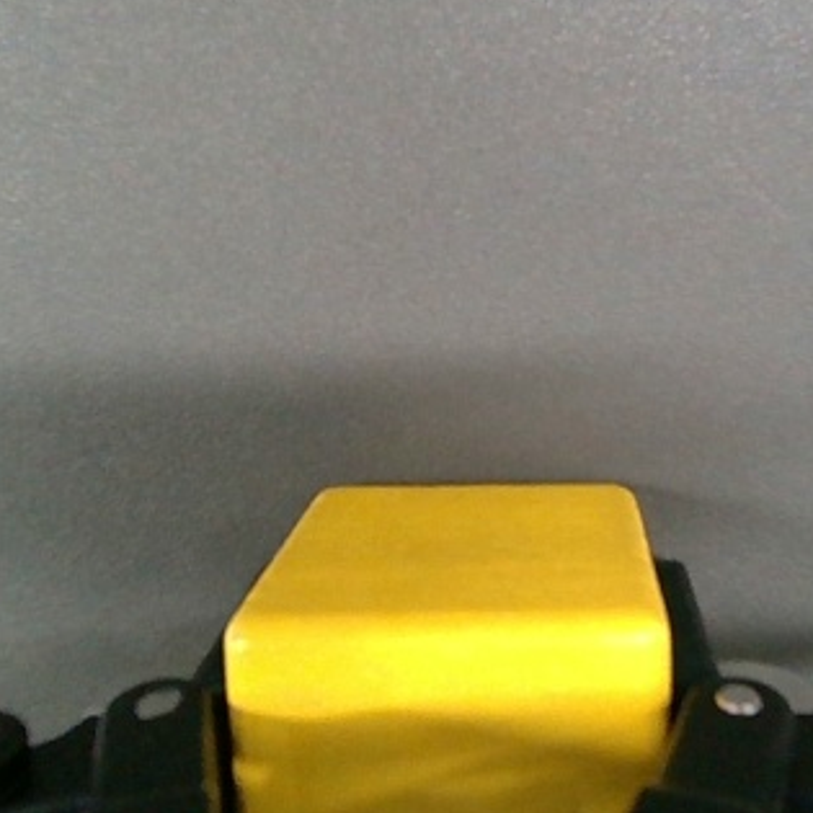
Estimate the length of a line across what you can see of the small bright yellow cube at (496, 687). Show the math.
Actual size ≈ 4.6 cm
Opposite edges: (228, 687), (669, 687)
Size in pixels = 669 - 228 = 441 px
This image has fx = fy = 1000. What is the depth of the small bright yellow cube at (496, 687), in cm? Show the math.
Depth = focal length × actual size / size in pixels = 1000 × 4.6 / 441 = 10.4 cm
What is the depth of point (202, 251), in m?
0.150
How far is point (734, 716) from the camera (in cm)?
11.0
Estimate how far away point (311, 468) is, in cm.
15.2
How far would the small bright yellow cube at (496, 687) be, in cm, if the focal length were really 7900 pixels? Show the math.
Depth = focal length × actual size / size in pixels = 7900 × 4.6 / 441 = 82.4 cm
